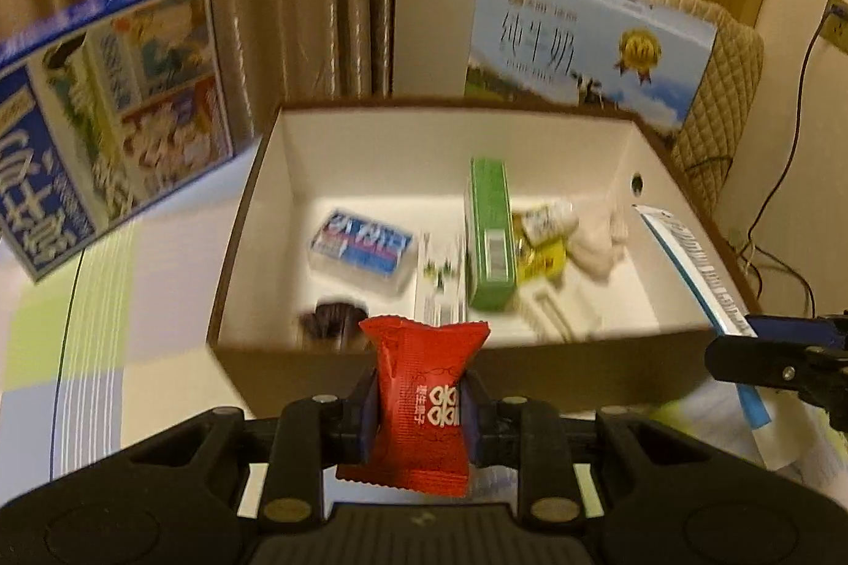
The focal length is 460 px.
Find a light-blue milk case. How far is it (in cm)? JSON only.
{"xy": [586, 45], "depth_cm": 42.7}
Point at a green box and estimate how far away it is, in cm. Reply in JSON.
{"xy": [488, 236], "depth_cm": 34.3}
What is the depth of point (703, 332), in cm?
23.2
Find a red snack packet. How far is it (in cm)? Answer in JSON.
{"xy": [419, 404], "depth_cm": 14.0}
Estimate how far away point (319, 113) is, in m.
0.38
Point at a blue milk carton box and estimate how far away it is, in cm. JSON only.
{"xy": [89, 125], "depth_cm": 32.2}
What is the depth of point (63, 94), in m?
0.28
